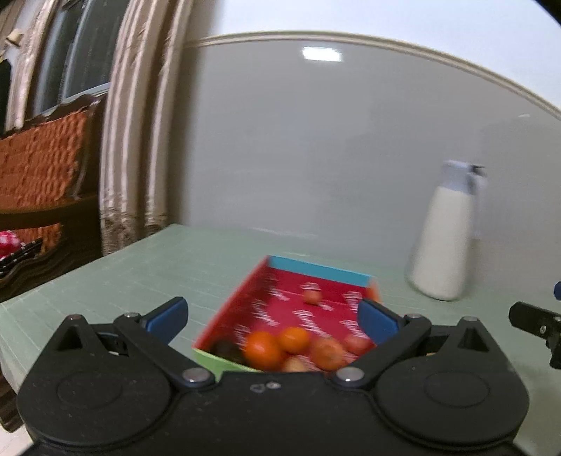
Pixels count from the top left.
Input: What's the spatial distance between the red box at pixel x=298, y=309 and the green table at pixel x=140, y=274?
[A] 268mm [B] 127mm
Output: A
Input: Does the green table at pixel x=140, y=274 sit beyond the 600mm mark from the camera?
[A] No [B] Yes
Output: A
Input: The red box at pixel x=298, y=309 or the point at x=144, y=217, farther from camera?
[A] the point at x=144, y=217 [B] the red box at pixel x=298, y=309
Output: A
Input: Compare the point at x=332, y=421 with the point at x=466, y=104: which one is closer to the camera?
[A] the point at x=332, y=421 [B] the point at x=466, y=104
Output: A
Input: Find the depth of the point at x=247, y=146.
[A] 72mm [B] 627mm [C] 149mm [D] 305mm
Output: B
Input: i need the depth for the point at x=493, y=264
[A] 251mm [B] 124mm [C] 509mm [D] 61mm
Output: C
